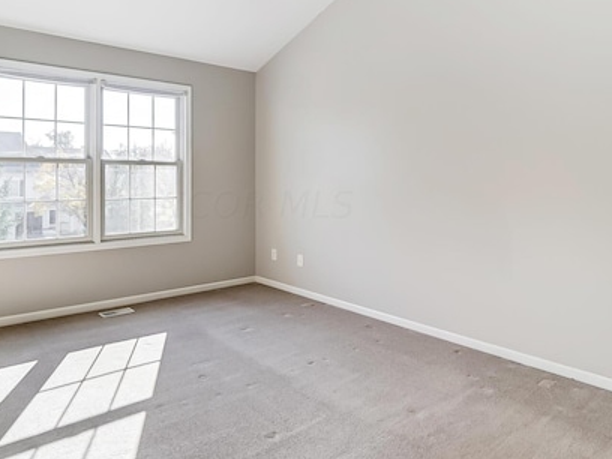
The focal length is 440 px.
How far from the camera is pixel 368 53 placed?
3984 millimetres

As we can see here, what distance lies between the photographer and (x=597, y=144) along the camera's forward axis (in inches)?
113

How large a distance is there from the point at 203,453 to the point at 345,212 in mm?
2697

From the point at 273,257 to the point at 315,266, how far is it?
673 mm

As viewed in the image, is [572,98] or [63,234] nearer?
[572,98]

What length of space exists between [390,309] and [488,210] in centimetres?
121

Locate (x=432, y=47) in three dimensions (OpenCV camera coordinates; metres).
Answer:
(0.98, -1.44, 3.56)

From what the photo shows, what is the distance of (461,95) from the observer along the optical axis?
343 cm

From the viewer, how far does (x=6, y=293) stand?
3.54 meters

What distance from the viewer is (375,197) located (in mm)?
4050

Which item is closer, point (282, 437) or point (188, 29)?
point (282, 437)

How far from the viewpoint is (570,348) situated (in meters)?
3.08

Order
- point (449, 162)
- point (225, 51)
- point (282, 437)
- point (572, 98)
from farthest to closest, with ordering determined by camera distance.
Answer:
1. point (225, 51)
2. point (449, 162)
3. point (572, 98)
4. point (282, 437)

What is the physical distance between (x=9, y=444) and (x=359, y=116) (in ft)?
11.4

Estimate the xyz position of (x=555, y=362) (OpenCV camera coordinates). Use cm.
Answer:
(159, 85, 314)

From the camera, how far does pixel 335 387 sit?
2773 mm

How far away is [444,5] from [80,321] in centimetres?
395

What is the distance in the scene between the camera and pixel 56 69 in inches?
142

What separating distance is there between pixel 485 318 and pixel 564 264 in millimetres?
677

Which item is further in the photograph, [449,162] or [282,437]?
[449,162]

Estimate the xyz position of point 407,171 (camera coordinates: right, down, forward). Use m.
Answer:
(0.83, -0.49, 3.81)

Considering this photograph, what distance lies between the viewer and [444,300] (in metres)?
3.67

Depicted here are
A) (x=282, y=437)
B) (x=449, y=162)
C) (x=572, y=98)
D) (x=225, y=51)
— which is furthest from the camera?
(x=225, y=51)
